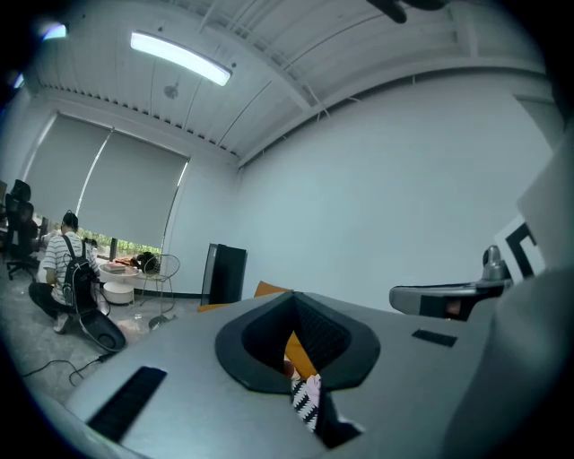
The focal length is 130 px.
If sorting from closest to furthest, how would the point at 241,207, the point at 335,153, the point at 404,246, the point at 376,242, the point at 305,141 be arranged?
the point at 404,246, the point at 376,242, the point at 335,153, the point at 305,141, the point at 241,207

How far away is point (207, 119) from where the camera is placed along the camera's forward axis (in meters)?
1.622

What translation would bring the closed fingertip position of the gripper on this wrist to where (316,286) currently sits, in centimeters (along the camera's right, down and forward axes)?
(19.0, 39.6, 86.6)

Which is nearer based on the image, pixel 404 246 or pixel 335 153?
pixel 404 246

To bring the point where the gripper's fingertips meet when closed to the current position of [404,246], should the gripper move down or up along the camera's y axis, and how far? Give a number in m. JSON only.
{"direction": "down", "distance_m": 0.058}

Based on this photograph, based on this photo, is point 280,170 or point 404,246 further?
point 280,170

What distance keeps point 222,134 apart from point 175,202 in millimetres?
1436

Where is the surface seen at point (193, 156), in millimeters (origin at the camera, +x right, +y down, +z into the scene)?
(-1800, -1329, 2028)

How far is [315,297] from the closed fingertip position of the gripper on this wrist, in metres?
0.017

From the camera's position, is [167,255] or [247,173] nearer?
[167,255]

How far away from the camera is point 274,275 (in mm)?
1304

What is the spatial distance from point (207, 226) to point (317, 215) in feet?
6.654

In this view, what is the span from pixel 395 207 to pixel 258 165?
215.0 cm

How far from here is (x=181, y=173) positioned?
1991 millimetres

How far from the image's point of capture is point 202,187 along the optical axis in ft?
7.087

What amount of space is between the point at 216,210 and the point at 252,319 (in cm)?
267.2

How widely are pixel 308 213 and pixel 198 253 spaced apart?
6.679ft

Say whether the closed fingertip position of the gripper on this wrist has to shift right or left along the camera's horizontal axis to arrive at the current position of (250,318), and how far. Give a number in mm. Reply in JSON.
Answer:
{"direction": "left", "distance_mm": 30}

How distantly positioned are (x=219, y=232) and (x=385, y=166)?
8.488 feet

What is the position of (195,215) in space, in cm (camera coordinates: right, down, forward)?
(-163.9, -21.2, 207.6)

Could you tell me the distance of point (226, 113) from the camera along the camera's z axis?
1.537 metres

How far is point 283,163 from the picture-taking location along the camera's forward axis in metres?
1.681

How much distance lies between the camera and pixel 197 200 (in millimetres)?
2106

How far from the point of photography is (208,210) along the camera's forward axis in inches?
87.86

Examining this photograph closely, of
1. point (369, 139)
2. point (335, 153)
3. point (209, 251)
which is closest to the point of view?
point (369, 139)

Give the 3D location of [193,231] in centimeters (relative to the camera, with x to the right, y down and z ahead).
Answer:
(-166.0, 6.8, 203.1)

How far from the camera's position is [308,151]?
1.414 metres
